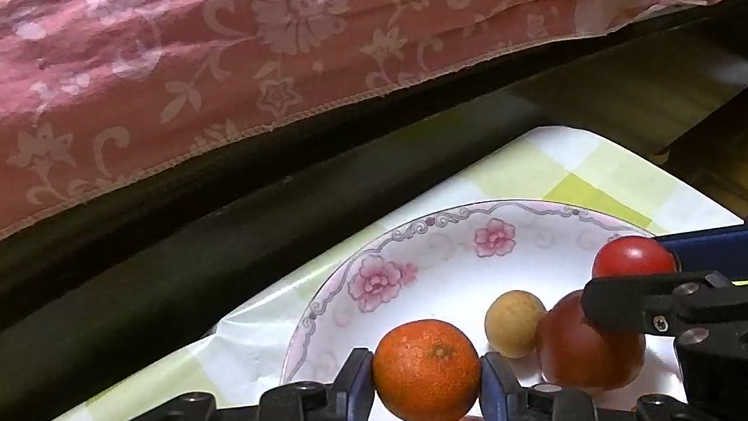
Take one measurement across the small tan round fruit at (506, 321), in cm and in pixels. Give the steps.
Actual size ≈ 2.1 cm
Opposite edges: (485, 316), (537, 330)
Apparent size = √((537 - 485)² + (330 - 316)²) = 54 px
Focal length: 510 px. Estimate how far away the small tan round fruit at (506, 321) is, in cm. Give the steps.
Distance = focal length × actual size / apparent size = 510 × 2.1 / 54 = 19.8 cm
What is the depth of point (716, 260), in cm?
14.9
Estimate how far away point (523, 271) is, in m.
0.23
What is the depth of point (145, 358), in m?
0.21
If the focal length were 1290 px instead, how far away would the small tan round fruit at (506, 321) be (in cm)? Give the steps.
Distance = focal length × actual size / apparent size = 1290 × 2.1 / 54 = 50.2 cm
